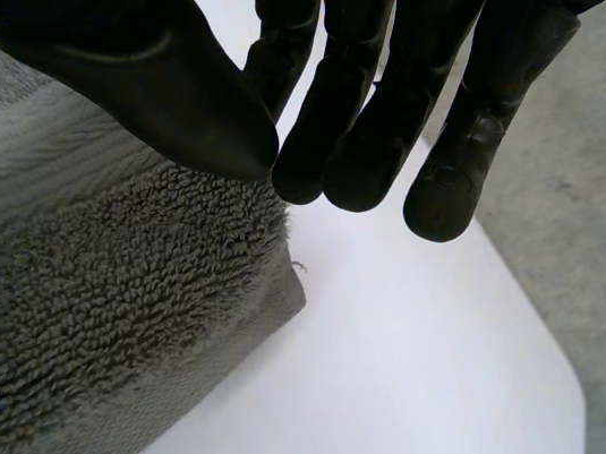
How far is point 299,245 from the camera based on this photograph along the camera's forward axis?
29.0cm

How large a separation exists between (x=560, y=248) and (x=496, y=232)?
7.5 cm

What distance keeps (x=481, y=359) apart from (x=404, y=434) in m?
0.160

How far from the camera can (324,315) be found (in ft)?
0.899

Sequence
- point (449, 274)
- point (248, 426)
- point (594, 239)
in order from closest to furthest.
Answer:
1. point (248, 426)
2. point (449, 274)
3. point (594, 239)

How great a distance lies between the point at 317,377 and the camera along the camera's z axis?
244mm

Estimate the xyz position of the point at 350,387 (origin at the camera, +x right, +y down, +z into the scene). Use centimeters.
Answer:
(2.8, 9.4, 25.9)

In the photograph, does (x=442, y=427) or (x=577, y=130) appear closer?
(x=442, y=427)

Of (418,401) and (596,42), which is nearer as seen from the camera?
(418,401)

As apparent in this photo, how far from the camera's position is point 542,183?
543 mm

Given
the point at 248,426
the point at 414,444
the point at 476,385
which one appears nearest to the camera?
the point at 248,426

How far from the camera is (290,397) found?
0.731 feet

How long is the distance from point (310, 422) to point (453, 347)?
19.1 centimetres

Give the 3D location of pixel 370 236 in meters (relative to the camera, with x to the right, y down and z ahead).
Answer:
(0.055, 0.008, 0.364)

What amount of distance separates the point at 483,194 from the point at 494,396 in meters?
0.285

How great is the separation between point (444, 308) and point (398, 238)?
0.244 feet

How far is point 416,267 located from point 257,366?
0.217m

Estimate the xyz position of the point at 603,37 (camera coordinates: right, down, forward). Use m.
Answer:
(0.318, -0.200, 0.479)

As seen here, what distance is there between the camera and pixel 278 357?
0.231 m

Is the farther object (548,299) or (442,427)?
(548,299)

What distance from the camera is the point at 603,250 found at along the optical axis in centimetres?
52.7

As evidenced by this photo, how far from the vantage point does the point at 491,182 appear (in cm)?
57.3

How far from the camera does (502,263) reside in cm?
57.7
